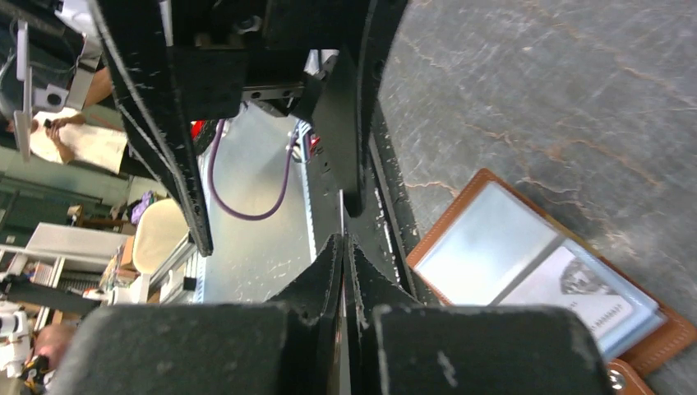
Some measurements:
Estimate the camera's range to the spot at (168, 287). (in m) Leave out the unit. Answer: 0.837
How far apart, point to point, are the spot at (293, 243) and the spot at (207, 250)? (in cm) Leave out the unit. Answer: 34.1
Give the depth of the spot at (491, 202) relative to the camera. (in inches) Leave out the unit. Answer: 10.1
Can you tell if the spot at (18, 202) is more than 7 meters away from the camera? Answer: No
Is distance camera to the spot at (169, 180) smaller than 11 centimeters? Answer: No
